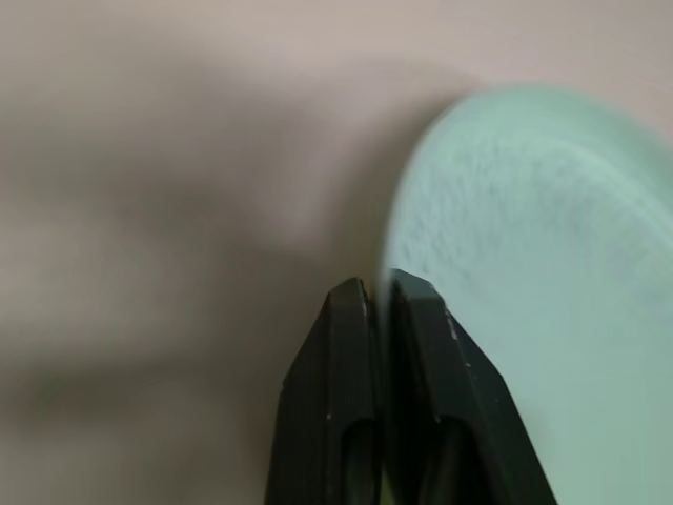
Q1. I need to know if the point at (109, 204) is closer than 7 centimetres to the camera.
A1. Nope.

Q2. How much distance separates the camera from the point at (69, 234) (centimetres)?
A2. Close to 8.9 centimetres.

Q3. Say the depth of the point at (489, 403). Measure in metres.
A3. That's 0.063 metres.

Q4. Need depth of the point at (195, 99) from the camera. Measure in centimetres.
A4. Around 10.8 centimetres.

